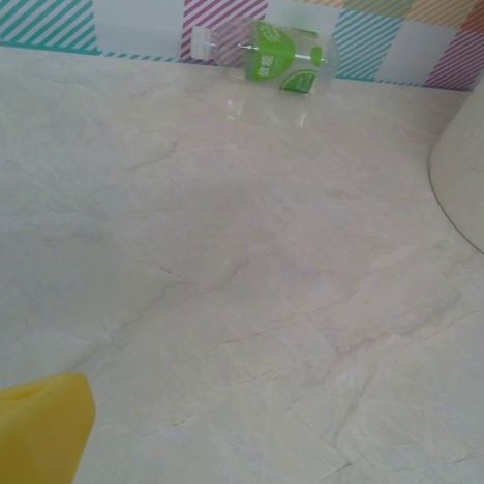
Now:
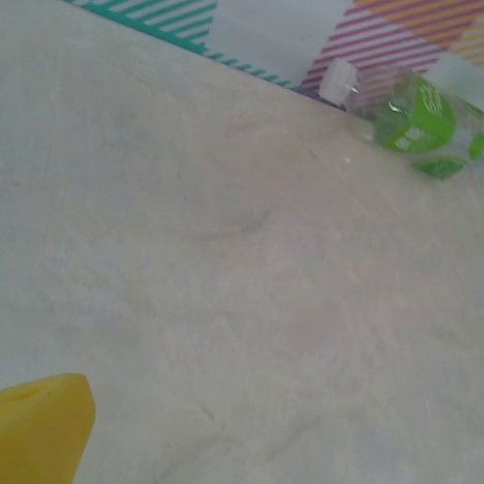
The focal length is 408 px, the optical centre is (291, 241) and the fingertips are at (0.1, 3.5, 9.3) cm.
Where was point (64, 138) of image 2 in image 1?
[11, 128]
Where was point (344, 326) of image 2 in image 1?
[254, 201]
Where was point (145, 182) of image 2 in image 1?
[79, 143]
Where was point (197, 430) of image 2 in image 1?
[162, 281]
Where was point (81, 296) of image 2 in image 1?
[54, 218]
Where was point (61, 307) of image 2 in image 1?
[42, 227]
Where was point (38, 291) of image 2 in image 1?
[24, 221]
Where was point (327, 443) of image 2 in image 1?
[260, 273]
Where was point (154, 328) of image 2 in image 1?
[112, 227]
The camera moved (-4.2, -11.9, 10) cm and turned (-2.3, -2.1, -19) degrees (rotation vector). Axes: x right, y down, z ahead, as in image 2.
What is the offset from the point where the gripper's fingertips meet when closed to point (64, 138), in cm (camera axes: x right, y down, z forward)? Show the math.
Match in image 1: (11, 128)
Lens distortion: small
Without the rotation = (11, 128) rotated by (2.3, 2.1, 19) degrees = (82, 31)
Parallax in y = 31 - 138 = -107 px
Pixels from centre = 31 - 241 = -210 px
Depth = (focal length * move down - pixels from centre * move ahead) / parallax = (408 * (-11.9) - (-210) * 10) / (-107) = (-4855.2 - (-2100)) / (-107) = -2755.2 / (-107) = 25.7 cm
Right of the camera ~ -14.5 cm
Down from the camera ~ -6.6 cm
Offset = (right, down, depth) - fingertips = (-14.5, -6.6, 25.7) - (0.1, 3.5, 9.3) = (-14.6, -10.1, 16.4) cm
Between the fingers? no
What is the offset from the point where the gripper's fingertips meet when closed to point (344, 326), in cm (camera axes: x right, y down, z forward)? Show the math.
Match in image 1: (254, 201)
Lens distortion: small
Without the rotation = (254, 201) rotated by (2.3, 2.1, 19) degrees = (286, 177)
Parallax in y = 177 - 326 = -149 px
Pixels from centre = 177 - 241 = -64 px
Depth = (focal length * move down - pixels from centre * move ahead) / parallax = (408 * (-11.9) - (-64) * 10) / (-149) = (-4855.2 - (-640)) / (-149) = -4215.2 / (-149) = 28.3 cm
Right of the camera = (x - centre x) * depth / focal length = (344 - 291) * 28.3 / 408 = 3.7 cm
Down from the camera = (y - centre y) * depth / focal length = (326 - 241) * 28.3 / 408 = 5.9 cm
Offset = (right, down, depth) - fingertips = (3.7, 5.9, 28.3) - (0.1, 3.5, 9.3) = (3.6, 2.4, 19.0) cm
Between the fingers? no
